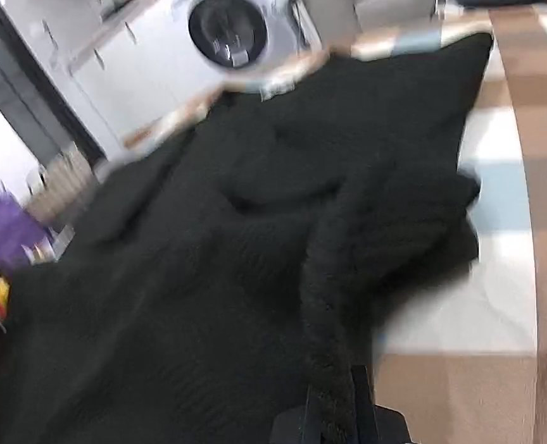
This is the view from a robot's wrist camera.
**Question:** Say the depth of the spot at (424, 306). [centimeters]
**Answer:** Approx. 16.6 centimeters

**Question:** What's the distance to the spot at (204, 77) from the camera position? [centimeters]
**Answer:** Approx. 240.6 centimeters

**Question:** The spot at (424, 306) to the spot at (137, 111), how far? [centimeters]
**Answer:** Approx. 315.7 centimeters

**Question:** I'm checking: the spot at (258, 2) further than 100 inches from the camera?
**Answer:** No

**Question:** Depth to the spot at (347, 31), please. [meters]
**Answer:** Approx. 1.539 meters

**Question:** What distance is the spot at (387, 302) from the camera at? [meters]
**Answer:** Approx. 0.178 meters

